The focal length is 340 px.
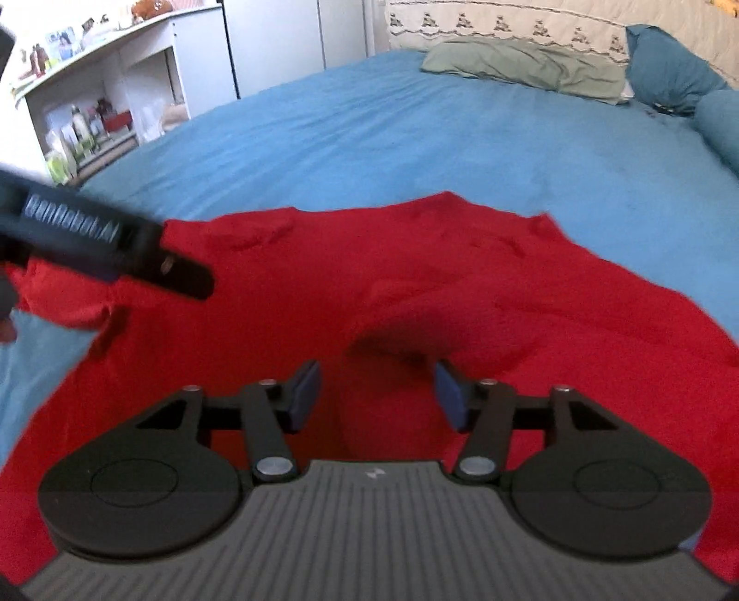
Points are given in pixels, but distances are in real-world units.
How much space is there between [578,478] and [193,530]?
67mm

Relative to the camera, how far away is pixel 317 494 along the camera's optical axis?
51 millimetres

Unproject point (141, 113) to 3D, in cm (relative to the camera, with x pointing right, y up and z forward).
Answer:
(-75.0, 59.0, 80.1)

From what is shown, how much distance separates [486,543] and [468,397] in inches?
2.22

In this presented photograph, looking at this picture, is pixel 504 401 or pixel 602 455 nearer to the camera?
pixel 602 455

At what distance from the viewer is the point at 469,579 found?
3.3cm

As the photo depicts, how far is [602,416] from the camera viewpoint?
0.07 meters

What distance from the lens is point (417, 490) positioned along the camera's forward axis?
53 mm

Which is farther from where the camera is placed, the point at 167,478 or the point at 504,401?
the point at 504,401

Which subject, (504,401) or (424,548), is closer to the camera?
(424,548)

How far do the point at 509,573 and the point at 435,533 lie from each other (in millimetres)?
13

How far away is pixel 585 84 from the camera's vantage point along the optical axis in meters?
0.71

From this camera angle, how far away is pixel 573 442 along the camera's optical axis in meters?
0.06

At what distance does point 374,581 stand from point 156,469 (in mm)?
45

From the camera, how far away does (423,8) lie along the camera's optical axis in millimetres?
1008

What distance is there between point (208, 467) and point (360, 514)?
0.03m

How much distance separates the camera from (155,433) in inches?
2.39

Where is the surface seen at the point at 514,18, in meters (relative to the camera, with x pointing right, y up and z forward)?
(0.514, 1.027, 0.875)

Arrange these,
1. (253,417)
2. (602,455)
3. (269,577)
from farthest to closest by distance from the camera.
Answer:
1. (253,417)
2. (602,455)
3. (269,577)

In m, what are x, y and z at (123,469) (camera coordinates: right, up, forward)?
(-0.049, -0.033, 0.048)

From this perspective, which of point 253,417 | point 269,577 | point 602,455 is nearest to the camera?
point 269,577

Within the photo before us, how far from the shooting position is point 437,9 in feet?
3.24
